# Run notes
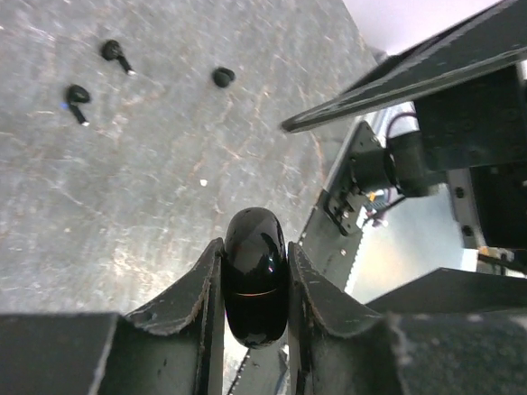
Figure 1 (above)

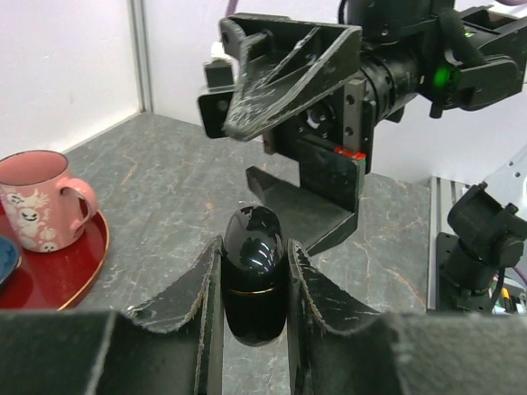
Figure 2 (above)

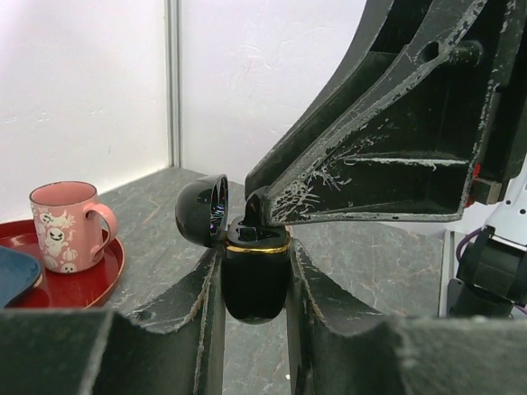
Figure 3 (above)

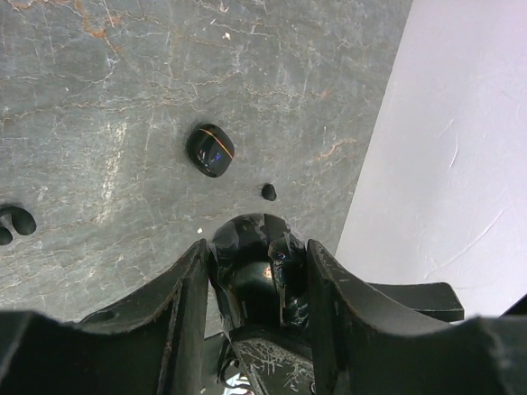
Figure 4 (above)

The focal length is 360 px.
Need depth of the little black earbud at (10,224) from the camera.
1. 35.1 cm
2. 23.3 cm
2. 23.3 cm
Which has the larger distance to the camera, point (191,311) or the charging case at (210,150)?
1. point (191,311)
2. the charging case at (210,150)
2. the charging case at (210,150)
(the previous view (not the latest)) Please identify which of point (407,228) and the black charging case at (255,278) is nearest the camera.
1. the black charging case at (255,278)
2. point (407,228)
1. the black charging case at (255,278)
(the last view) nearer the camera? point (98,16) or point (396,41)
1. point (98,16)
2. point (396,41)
1. point (98,16)
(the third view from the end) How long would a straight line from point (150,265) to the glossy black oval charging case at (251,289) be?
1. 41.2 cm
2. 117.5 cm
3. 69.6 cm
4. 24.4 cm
1. 41.2 cm
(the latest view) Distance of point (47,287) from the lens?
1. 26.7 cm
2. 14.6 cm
1. 26.7 cm
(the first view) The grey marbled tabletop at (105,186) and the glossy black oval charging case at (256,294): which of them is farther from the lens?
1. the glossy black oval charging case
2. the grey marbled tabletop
2. the grey marbled tabletop
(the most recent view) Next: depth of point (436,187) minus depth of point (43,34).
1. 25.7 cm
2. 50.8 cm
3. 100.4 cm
2. 50.8 cm
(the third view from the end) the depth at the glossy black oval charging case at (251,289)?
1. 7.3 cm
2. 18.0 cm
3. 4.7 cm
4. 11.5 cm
4. 11.5 cm
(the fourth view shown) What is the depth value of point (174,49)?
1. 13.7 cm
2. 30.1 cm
2. 30.1 cm
